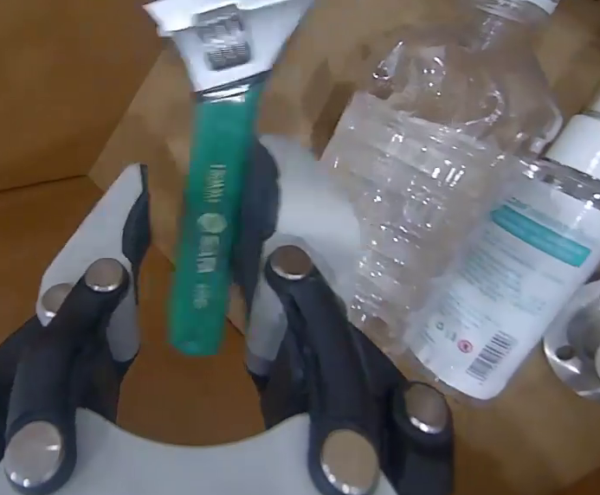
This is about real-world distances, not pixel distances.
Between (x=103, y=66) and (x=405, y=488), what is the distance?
193 mm

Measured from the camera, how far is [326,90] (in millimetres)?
193

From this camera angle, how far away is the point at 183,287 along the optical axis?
0.400 feet

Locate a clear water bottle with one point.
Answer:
(434, 137)

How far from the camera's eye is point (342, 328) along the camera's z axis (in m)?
0.08

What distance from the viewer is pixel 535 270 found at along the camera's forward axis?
0.518ft

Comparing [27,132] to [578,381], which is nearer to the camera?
[27,132]

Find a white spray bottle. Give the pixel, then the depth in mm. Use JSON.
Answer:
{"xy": [536, 250], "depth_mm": 157}

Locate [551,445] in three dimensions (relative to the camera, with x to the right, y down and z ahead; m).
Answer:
(0.108, 0.085, 0.215)

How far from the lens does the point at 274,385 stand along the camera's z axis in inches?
3.37

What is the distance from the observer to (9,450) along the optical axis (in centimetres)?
5.3

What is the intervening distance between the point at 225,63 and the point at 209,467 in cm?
8.2

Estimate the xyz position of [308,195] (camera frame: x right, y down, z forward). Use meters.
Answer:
(0.001, -0.012, 0.102)

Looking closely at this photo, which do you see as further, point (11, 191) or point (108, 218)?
point (11, 191)

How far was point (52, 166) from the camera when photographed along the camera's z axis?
0.20 meters

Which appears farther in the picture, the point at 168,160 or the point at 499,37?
the point at 168,160

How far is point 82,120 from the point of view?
0.19 metres

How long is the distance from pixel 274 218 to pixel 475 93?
9.6cm

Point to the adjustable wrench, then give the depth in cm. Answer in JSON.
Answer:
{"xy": [226, 16], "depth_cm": 8.8}

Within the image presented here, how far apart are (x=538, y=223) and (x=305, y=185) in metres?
0.09
